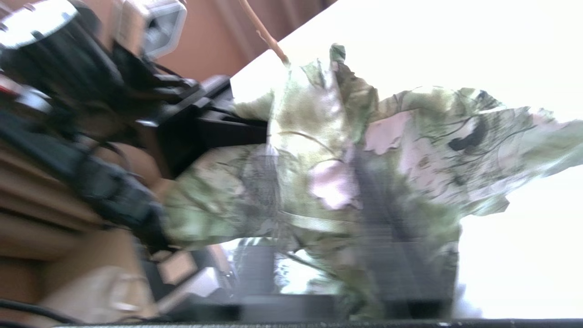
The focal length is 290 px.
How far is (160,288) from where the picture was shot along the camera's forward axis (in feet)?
1.931

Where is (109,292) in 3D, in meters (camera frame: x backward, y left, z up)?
(-1.516, 0.952, -0.667)

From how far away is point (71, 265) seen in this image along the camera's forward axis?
170.0 cm

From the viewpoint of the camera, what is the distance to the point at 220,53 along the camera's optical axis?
197.7 cm

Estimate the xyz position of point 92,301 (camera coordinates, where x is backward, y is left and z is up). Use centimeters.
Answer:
(-151.5, 104.2, -71.7)

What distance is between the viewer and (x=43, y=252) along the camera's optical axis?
167.6 cm

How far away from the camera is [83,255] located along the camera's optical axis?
5.633 feet

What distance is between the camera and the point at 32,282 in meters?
1.656

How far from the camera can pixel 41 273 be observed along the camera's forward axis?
173.2 cm

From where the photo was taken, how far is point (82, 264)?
167.8 centimetres

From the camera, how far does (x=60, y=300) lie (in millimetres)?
1583
